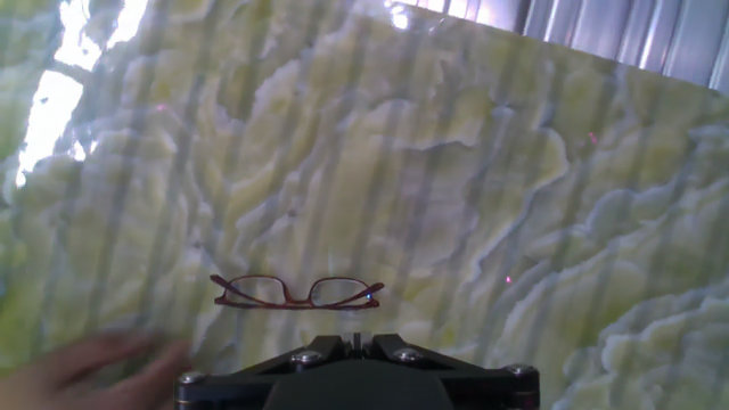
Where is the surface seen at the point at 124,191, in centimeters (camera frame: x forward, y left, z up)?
(42.4, 20.0, 0.7)

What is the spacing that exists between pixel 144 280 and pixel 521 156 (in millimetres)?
328

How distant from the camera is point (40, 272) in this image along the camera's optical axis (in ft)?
1.409

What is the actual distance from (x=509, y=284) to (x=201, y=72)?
12.07 inches

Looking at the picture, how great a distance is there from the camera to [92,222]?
0.426 m

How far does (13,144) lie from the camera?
421 millimetres

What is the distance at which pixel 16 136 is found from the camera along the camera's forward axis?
0.421 metres

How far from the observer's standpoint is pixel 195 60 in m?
0.416

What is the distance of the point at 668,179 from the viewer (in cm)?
42.2

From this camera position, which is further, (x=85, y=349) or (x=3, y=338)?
(x=3, y=338)

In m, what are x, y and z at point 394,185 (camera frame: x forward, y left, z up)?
(0.424, -0.022, 0.013)

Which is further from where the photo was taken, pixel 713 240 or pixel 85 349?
pixel 713 240

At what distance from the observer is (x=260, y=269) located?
430mm

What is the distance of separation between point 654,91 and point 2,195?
538 mm

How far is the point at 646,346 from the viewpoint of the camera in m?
0.432

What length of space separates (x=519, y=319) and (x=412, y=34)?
0.822 feet
